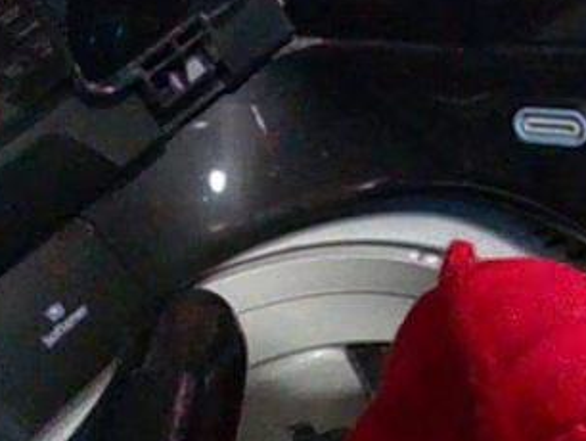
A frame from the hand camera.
the spot at pixel column 336, row 41 depth value: 43.1 cm.
the spot at pixel column 336, row 41 ↔ the spot at pixel column 58, row 156 distance: 16.1 cm.
distance camera to the spot at pixel column 0, row 183: 36.6 cm.
depth gap the spot at pixel column 583, row 102 vs the spot at pixel column 94, row 424: 25.4 cm.
deeper object, the spot at pixel column 58, row 156 vs the spot at pixel column 523, row 424: The spot at pixel column 58, row 156.
sensor-to-spot at pixel column 219, row 346 distance: 8.8 cm.
